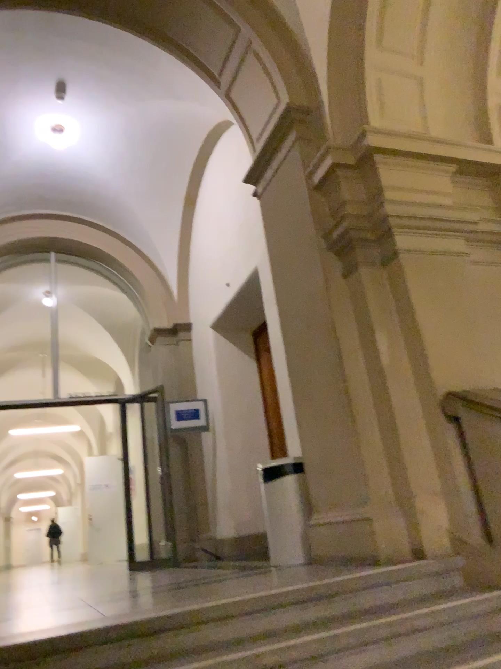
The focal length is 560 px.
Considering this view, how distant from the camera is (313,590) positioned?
2.57 metres

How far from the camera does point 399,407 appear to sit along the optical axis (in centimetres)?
321

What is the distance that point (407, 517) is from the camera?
9.94 ft

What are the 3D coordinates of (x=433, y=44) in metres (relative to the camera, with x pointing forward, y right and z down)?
(4.03, 1.33, -2.05)

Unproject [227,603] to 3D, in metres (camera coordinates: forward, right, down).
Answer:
(2.40, -0.10, 1.19)

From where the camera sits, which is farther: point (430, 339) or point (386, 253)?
point (386, 253)

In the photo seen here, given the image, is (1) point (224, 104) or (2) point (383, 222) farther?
(1) point (224, 104)

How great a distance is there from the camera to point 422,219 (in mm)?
3529

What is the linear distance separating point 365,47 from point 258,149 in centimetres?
110

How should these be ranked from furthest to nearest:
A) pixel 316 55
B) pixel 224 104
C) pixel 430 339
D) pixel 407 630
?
pixel 224 104 > pixel 316 55 > pixel 430 339 > pixel 407 630

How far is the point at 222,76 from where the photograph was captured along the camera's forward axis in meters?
4.64

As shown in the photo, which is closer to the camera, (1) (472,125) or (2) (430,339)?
(2) (430,339)

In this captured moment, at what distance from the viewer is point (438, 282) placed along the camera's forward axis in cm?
343

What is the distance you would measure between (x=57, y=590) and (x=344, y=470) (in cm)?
174

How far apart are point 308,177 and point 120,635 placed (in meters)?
2.95

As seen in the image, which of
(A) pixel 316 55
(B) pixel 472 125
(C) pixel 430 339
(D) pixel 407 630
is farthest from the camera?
(B) pixel 472 125

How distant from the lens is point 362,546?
123 inches

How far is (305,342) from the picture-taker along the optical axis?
12.5 feet

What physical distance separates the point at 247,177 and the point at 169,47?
1399 mm

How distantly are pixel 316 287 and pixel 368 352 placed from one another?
0.60m

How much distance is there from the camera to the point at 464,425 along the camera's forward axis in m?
2.94

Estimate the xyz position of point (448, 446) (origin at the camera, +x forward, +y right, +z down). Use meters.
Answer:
(3.03, 1.09, 0.65)

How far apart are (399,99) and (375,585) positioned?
3118 millimetres
